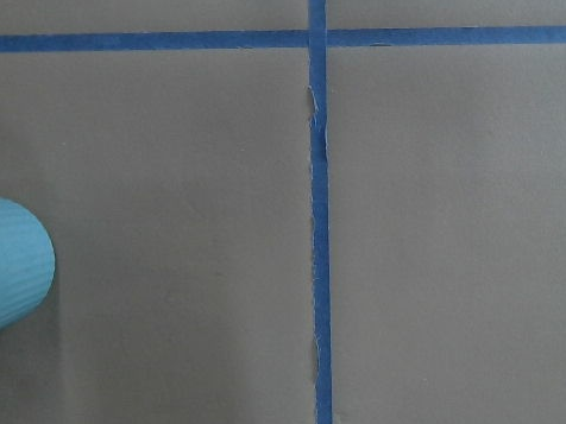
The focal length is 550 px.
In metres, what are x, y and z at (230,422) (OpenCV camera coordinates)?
(-0.032, 0.128, 0.335)

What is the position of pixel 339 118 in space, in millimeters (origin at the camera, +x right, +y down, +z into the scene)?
(33, -55, 324)

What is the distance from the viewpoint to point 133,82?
331mm

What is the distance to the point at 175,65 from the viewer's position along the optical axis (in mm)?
329

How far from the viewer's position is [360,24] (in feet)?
1.055

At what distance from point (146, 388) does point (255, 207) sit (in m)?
0.129

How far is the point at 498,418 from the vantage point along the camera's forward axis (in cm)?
32.5

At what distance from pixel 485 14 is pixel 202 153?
18.5cm

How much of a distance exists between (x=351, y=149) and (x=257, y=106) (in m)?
0.061

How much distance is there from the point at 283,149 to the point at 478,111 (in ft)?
0.386

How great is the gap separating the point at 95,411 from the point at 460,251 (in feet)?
0.792

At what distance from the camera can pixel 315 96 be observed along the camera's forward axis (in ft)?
1.066

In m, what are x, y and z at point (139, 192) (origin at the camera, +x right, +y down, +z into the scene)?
(-0.084, -0.011, 0.333)

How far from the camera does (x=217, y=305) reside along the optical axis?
0.333 meters

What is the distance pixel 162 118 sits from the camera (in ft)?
1.085

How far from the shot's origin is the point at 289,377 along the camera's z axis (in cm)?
33.2

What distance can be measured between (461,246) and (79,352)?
0.785 ft

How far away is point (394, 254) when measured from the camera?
326 millimetres
